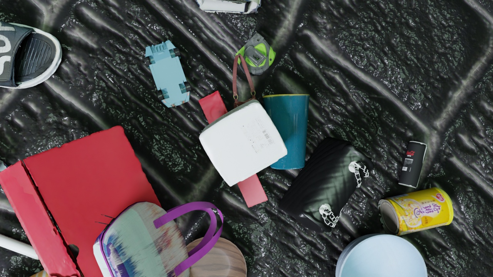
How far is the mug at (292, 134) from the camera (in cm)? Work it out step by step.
Endpoints: (286, 94), (286, 169)
True size: about 12.7 cm
Apparent size = 169 - 94 = 75 px
Focal length: about 350 px
Distance from the camera = focal length * true size / apparent size = 350 * 12.7 / 75 = 59.3 cm
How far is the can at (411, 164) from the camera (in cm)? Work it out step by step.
Endpoints: (418, 141), (407, 186)
True size: about 8.3 cm
Apparent size = sqrt((418 - 407)^2 + (186 - 141)^2) = 46 px
Distance from the camera = focal length * true size / apparent size = 350 * 8.3 / 46 = 63.2 cm
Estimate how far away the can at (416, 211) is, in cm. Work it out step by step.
Endpoints: (380, 219), (452, 203)
True size: about 12.8 cm
Apparent size = sqrt((452 - 380)^2 + (219 - 203)^2) = 74 px
Distance from the camera = focal length * true size / apparent size = 350 * 12.8 / 74 = 60.5 cm
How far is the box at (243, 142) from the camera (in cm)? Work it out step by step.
Endpoints: (211, 161), (273, 124)
True size: about 11.5 cm
Apparent size = sqrt((273 - 211)^2 + (161 - 124)^2) = 72 px
Distance from the camera = focal length * true size / apparent size = 350 * 11.5 / 72 = 55.9 cm
